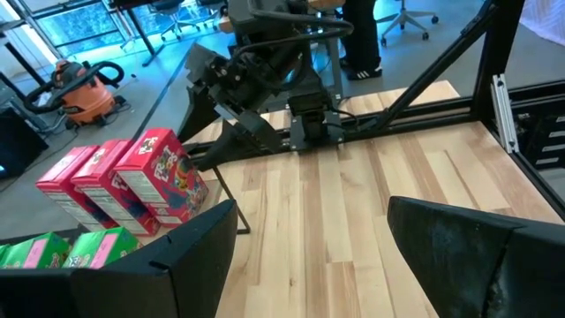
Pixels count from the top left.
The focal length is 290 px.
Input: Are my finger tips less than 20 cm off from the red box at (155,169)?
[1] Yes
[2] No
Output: 2
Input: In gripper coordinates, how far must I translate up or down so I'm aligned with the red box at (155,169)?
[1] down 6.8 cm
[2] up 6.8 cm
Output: 1
